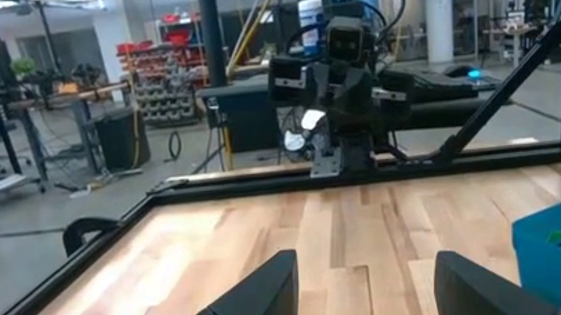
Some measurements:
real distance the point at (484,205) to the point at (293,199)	21.4 centimetres
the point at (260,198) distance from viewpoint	55.3 centimetres
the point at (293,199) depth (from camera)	53.2 centimetres
